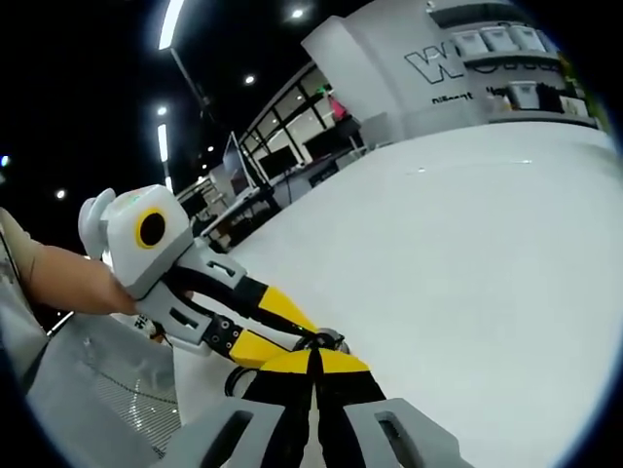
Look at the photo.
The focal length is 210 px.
distance camera the spot at pixel (445,270)
[a] 8 centimetres
[b] 15 centimetres
[c] 4 centimetres

[b]

How far is the spot at pixel (291,87) from where the picture was taken?
[a] 143 centimetres
[b] 274 centimetres

[b]

i need the depth for the spot at pixel (450,97)
[a] 65 centimetres
[b] 134 centimetres

[b]

Please report the distance between the lens and the spot at pixel (491,257).
[a] 114 centimetres
[b] 55 centimetres
[c] 27 centimetres
[d] 13 centimetres

[d]

Give me the depth of the spot at pixel (470,293).
[a] 12 centimetres
[b] 19 centimetres

[a]

Can you tell me which is farther away, the spot at pixel (313,121) or the spot at pixel (482,321)?
[a] the spot at pixel (482,321)
[b] the spot at pixel (313,121)

[b]

how far the spot at pixel (482,321) from the spot at pixel (291,87)
[a] 698 centimetres
[b] 213 centimetres
[c] 118 centimetres
[d] 386 centimetres

[d]

